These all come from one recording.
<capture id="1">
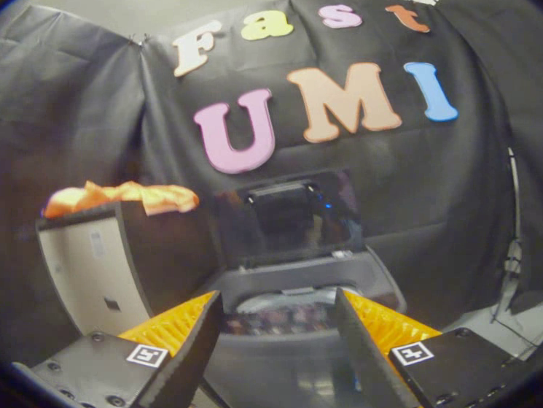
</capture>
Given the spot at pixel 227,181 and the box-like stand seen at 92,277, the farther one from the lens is the spot at pixel 227,181.
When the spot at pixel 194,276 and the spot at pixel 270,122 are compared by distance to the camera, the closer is the spot at pixel 194,276.
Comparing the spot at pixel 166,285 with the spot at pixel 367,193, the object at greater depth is the spot at pixel 367,193.
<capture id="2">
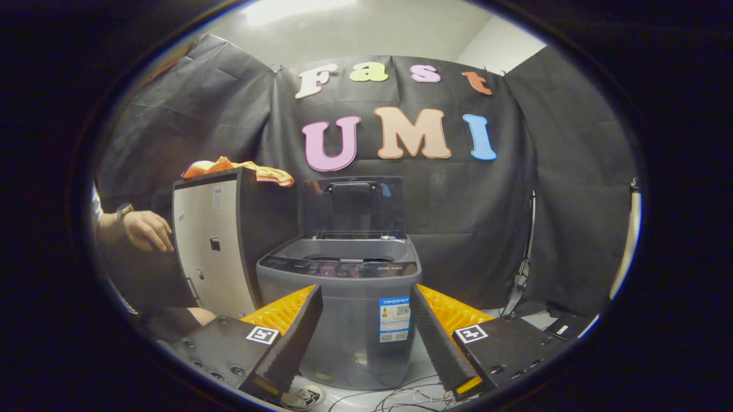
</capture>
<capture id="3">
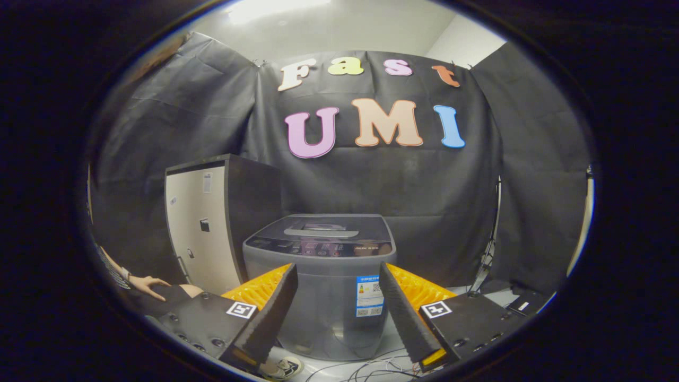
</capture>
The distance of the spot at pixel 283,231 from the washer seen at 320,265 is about 21 centimetres.
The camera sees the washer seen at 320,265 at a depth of 30 centimetres.
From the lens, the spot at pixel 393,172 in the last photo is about 78 centimetres away.
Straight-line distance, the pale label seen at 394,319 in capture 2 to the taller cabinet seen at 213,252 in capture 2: 45 centimetres.
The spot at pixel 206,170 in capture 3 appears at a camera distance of 33 centimetres.
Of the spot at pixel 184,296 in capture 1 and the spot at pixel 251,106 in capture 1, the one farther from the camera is the spot at pixel 251,106 in capture 1.
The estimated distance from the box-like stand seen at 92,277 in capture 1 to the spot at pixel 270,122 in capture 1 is 70 centimetres.
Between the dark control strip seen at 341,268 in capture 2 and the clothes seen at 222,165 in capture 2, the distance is 39 centimetres.
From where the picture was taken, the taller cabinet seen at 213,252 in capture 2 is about 33 centimetres away.
